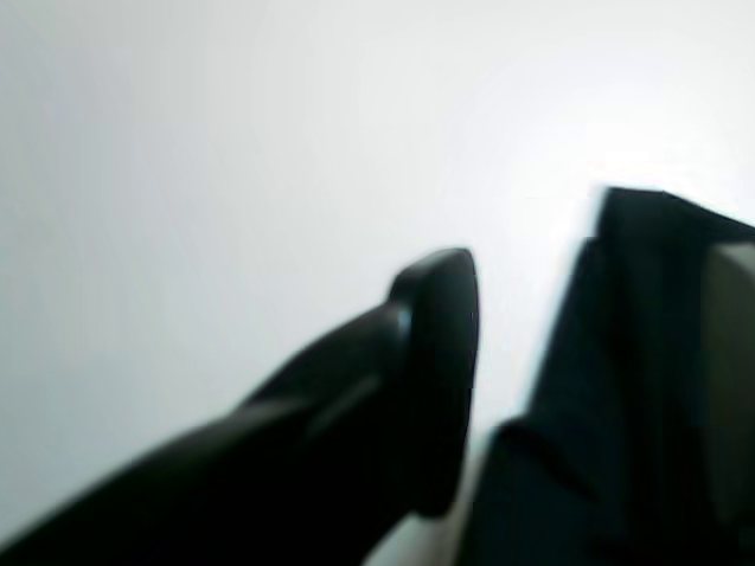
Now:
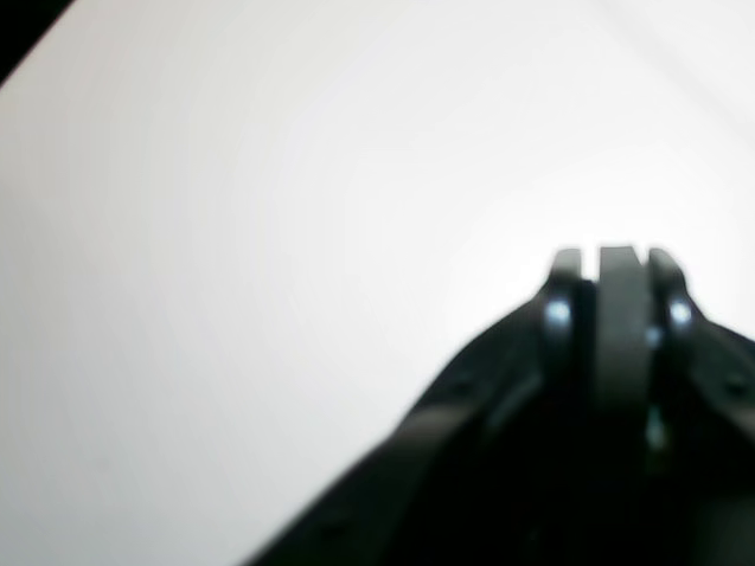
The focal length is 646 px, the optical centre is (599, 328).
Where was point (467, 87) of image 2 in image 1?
out of view
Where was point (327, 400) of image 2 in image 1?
[321, 165]
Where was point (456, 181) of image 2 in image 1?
out of view
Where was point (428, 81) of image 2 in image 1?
out of view
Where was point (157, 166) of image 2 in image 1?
out of view
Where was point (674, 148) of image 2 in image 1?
out of view
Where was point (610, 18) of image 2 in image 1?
out of view
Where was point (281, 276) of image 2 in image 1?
out of view
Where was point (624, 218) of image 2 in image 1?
out of view
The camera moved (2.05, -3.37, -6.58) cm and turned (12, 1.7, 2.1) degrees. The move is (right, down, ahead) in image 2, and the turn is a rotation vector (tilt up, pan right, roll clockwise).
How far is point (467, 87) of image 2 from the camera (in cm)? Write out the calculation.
In image 1: out of view, so can't triangulate
Estimated depth ≈ 33.0 cm
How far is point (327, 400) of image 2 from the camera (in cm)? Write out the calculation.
In image 1: (321, 165)
Lens distortion: small
Corrected for the turn = (321, 165) rotated by (-12, -1.7, -2.1) degrees = (303, 313)
Disparity in y = 313 - 400 = -87 px
Pixels from centre = 313 - 328 = -15 px
Depth = (focal length × move down - pixels from centre × move ahead) / disparity = (646 × (-3.37) - (-15) × (-6.58)) / (-87) = (-2177.02 - 98.7) / (-87) = -2275.72 / (-87) = 26.2 cm
